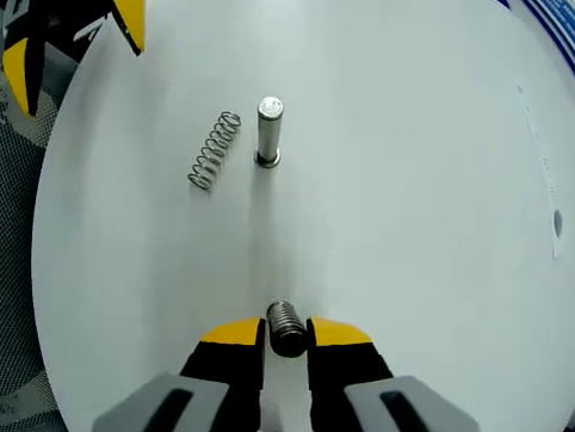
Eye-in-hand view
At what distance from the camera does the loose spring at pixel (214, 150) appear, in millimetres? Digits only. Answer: 154
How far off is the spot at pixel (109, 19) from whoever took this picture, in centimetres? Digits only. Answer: 17.3
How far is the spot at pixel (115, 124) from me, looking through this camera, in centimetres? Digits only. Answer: 15.3
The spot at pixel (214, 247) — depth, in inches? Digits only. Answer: 5.8
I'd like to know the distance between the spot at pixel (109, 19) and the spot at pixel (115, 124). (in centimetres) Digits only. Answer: 18.3
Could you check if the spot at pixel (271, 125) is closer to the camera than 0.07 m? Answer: no
